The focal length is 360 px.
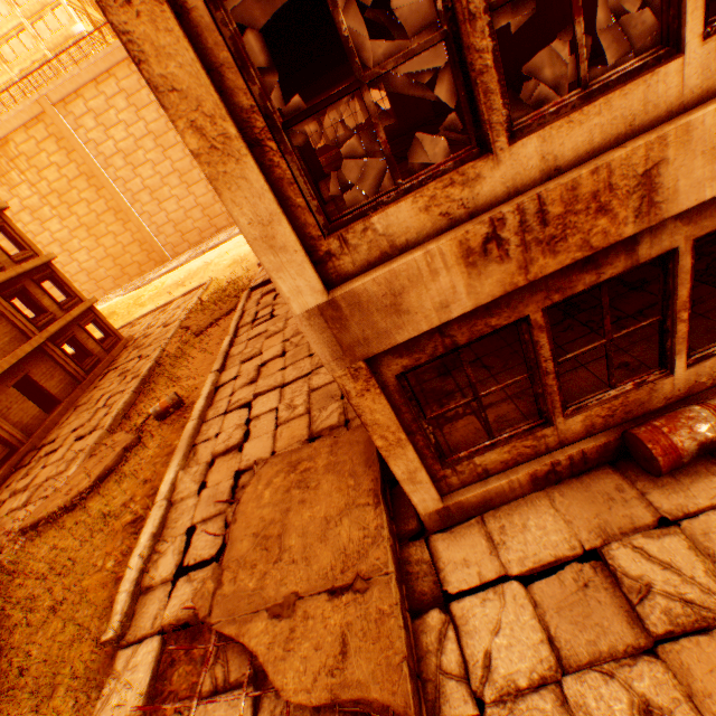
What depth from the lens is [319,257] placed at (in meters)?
2.84

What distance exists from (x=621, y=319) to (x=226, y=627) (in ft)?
22.7

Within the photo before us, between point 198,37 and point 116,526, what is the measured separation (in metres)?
8.48

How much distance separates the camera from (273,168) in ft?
8.17

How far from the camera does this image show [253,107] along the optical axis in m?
2.30

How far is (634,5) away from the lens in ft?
27.1

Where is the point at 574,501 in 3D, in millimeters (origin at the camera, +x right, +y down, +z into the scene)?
(2511, 1667, 4152)

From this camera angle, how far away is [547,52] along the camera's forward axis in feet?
27.9

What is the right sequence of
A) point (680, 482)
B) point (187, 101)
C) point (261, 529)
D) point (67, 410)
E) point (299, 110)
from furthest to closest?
point (299, 110) > point (67, 410) > point (261, 529) > point (680, 482) > point (187, 101)

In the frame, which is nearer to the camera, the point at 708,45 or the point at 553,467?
the point at 708,45

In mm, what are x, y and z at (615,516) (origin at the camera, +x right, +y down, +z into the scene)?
(2784, 1709, 3865)

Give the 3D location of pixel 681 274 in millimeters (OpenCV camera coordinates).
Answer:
(3002, -773, 3318)

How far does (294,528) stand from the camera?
499cm

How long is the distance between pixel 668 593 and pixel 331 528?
137 inches

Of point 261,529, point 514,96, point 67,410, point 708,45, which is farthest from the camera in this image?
point 67,410

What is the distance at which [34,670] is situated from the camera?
18.4ft

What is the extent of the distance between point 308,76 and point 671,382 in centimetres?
1121

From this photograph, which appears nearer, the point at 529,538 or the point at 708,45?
the point at 708,45

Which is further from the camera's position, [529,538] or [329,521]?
[329,521]

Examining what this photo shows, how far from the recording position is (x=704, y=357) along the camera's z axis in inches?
156

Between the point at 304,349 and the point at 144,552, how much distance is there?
229 inches

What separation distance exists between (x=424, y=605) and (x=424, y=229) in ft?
13.5

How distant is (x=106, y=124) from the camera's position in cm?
3762
